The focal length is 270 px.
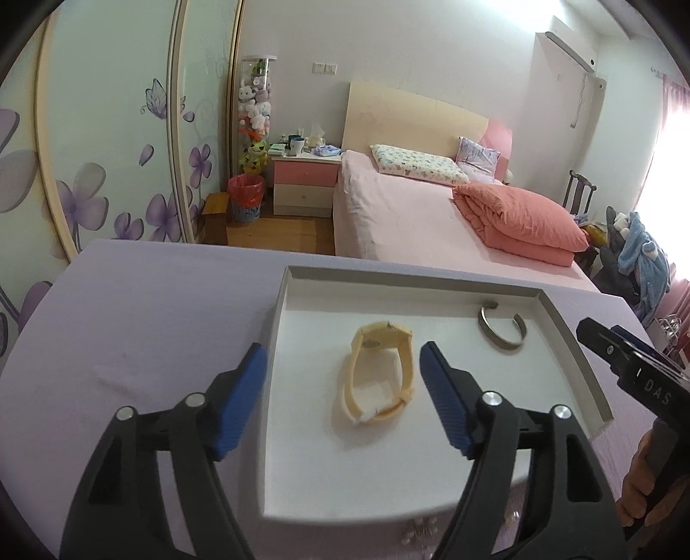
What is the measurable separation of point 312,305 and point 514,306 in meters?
0.25

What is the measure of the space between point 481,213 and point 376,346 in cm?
122.6

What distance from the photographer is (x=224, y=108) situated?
1462mm

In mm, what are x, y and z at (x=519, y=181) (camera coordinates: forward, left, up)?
(2093, -1757, 1000)

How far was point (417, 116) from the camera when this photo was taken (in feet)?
5.53

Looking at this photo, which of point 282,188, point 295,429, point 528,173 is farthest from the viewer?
point 528,173

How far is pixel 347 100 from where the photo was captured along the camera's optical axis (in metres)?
1.65

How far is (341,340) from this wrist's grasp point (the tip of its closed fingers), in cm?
9.8

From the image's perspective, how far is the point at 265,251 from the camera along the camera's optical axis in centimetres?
31.2

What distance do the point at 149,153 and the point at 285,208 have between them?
109.8 centimetres

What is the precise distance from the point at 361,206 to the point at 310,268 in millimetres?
990

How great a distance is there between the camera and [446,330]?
252 mm

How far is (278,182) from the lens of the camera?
170.2 centimetres

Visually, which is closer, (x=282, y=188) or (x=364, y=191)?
(x=364, y=191)

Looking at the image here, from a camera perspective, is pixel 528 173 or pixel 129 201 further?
pixel 528 173

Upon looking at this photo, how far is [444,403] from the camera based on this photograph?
3.26 inches

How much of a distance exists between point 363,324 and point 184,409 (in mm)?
193

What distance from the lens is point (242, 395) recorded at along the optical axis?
0.08 meters

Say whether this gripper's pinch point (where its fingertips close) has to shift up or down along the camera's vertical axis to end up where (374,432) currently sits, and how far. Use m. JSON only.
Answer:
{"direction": "down", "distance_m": 0.073}

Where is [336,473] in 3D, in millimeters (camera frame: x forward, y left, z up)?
(140, 5, -126)

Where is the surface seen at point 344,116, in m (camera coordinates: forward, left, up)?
(1.727, -0.003, 1.249)

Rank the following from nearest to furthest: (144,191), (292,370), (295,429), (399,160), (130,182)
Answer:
1. (295,429)
2. (292,370)
3. (130,182)
4. (144,191)
5. (399,160)

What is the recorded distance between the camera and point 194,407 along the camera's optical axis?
0.218 feet

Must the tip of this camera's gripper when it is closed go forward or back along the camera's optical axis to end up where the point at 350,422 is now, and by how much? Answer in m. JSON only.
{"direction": "forward", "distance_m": 0.040}

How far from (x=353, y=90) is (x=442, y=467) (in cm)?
206.6

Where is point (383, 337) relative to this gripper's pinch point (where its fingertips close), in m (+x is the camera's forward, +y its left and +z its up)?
(0.072, -0.031, -0.009)
